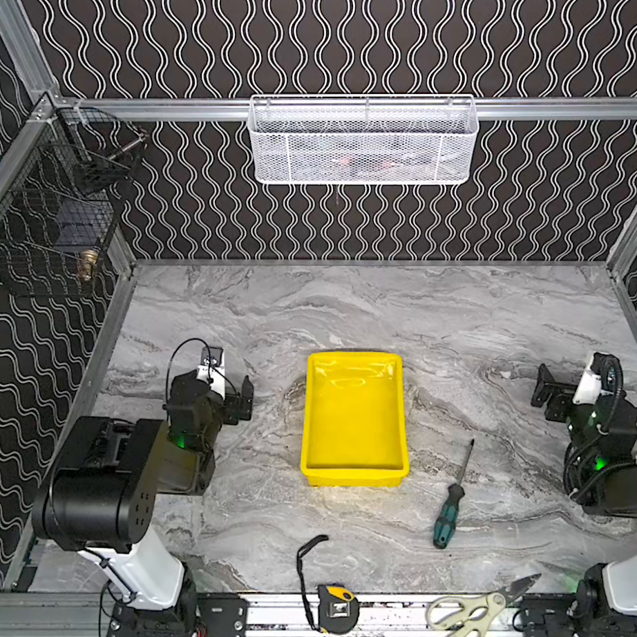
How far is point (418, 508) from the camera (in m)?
0.87
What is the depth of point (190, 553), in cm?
82.9
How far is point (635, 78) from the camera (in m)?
0.93
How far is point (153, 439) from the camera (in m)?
0.53
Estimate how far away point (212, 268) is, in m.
1.22
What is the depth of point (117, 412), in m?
0.99
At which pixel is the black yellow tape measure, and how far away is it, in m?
(338, 606), 0.747 m
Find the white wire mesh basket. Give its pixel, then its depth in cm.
(357, 129), 60.6 cm
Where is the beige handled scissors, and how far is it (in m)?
(464, 620), 0.760 m
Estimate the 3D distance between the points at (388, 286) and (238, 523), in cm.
59.9
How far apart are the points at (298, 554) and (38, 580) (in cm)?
40.4
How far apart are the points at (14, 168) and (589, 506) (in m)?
1.00
